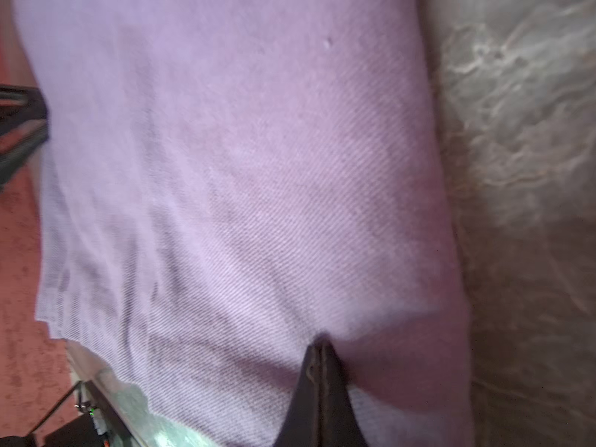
<question>By what amount is the spot at (215, 103) deeper than the spot at (513, 189)? Roughly is fine. Don't use digits.</question>
<answer>three centimetres</answer>
